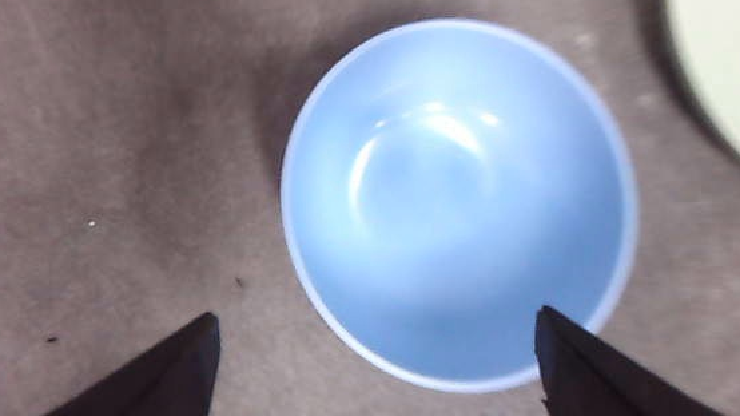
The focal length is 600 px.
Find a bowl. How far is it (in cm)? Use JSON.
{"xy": [460, 201], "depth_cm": 27.4}
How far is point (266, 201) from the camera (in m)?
0.264
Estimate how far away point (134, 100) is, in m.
0.257
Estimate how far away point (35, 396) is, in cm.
23.5
